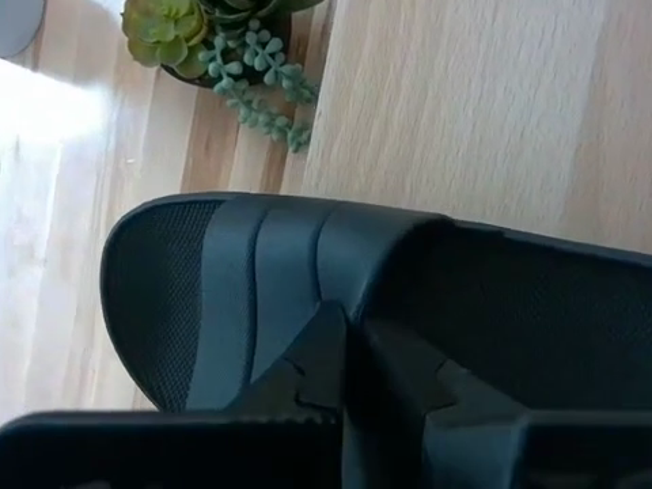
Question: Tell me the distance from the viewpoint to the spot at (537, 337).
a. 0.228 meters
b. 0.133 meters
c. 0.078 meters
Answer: b. 0.133 meters

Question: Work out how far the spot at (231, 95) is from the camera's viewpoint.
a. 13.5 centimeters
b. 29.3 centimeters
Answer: b. 29.3 centimeters

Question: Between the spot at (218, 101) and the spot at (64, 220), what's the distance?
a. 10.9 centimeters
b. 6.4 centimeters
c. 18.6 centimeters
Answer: c. 18.6 centimeters

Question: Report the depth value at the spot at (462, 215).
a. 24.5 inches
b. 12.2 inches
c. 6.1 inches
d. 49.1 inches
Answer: c. 6.1 inches

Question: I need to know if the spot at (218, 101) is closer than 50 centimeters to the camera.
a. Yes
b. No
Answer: a. Yes

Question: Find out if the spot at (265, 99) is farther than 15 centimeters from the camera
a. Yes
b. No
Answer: a. Yes

